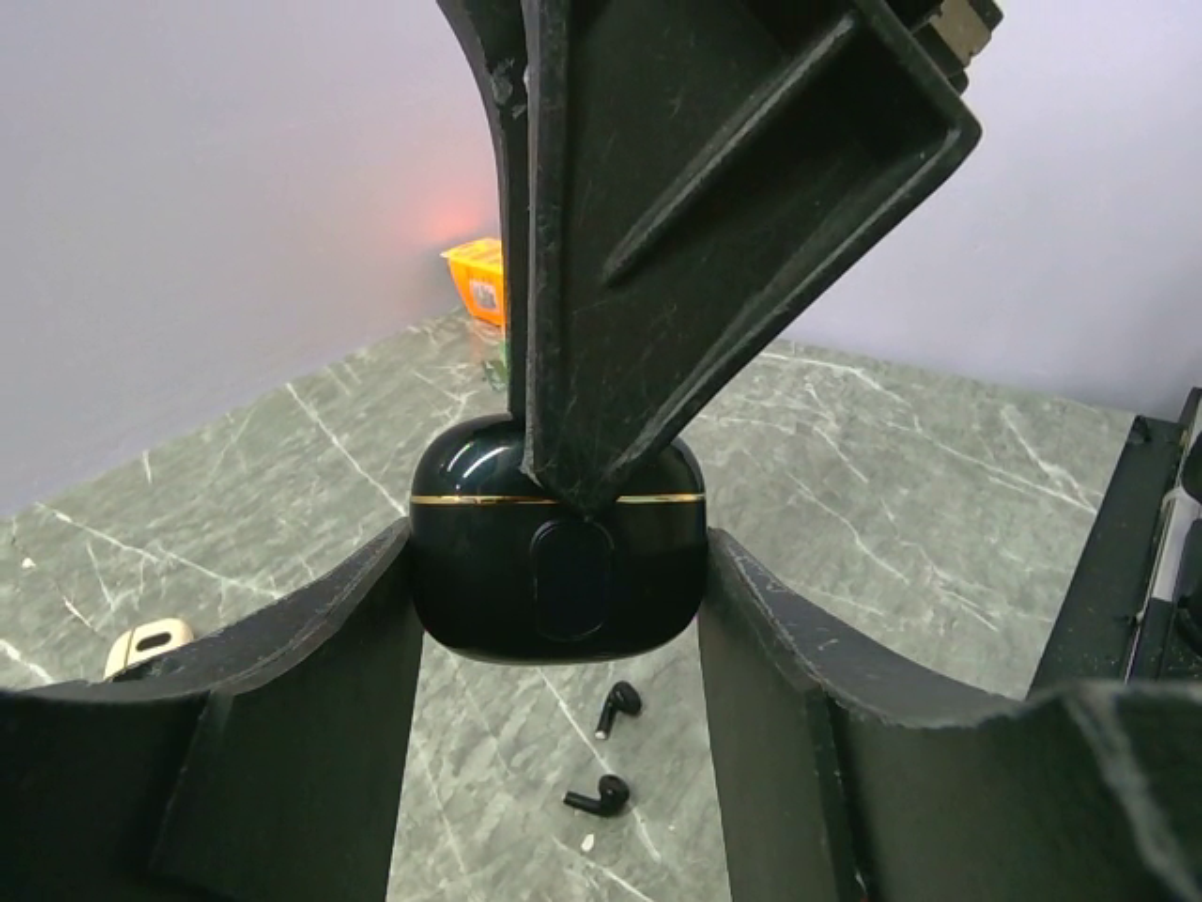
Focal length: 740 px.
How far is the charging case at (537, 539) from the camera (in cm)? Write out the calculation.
Actual size ~ 5.1 cm
Edge pixels: (412, 539), (705, 539)
Size in the image = 705 - 412 = 293 px
Depth = focal length * actual size / size in the image = 740 * 5.1 / 293 = 12.9 cm
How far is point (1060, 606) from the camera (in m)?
0.416
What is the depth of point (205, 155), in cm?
64.2
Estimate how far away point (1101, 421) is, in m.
0.565
